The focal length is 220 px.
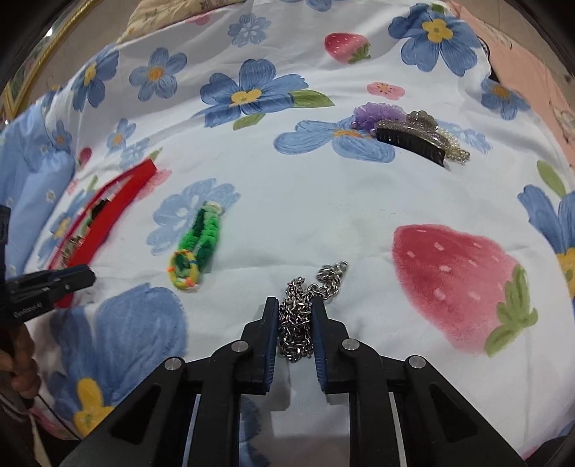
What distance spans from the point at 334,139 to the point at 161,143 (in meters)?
0.397

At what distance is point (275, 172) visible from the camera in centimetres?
21.5

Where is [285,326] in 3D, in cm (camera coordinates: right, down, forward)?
(-0.3, 4.2, 11.2)

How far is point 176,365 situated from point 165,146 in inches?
18.27

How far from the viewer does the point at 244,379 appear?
0.206 ft

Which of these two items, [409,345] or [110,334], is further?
[110,334]

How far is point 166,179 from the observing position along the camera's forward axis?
28.3cm

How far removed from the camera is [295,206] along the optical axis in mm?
179

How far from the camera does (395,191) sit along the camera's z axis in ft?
0.545

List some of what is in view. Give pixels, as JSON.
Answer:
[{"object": "green woven bracelet", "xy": [196, 248]}, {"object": "bunched silver chain", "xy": [298, 320]}]

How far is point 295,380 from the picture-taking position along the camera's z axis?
0.315 ft

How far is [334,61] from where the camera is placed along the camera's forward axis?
0.386 metres

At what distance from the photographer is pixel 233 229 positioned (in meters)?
0.179

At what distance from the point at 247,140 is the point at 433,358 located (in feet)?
1.045

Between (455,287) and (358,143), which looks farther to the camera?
(358,143)

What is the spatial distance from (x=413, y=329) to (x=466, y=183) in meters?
0.163

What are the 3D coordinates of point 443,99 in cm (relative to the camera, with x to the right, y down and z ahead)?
(31.9, -31.0, 30.5)

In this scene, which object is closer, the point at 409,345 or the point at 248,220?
the point at 409,345
